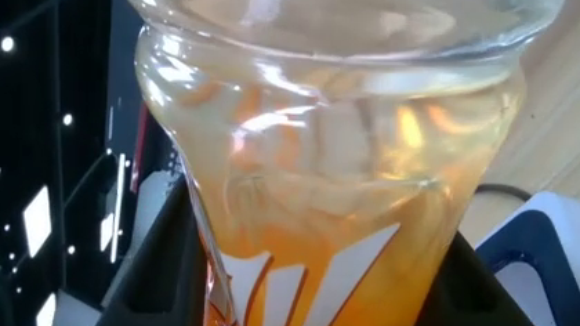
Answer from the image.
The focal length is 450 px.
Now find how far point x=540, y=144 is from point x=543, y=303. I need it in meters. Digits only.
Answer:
0.172
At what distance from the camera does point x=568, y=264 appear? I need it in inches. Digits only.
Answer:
4.9
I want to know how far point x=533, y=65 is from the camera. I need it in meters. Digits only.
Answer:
0.329
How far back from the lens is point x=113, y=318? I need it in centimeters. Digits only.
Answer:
7.3
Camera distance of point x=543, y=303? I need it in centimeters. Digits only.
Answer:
13.1
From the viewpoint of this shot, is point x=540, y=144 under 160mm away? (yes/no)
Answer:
no
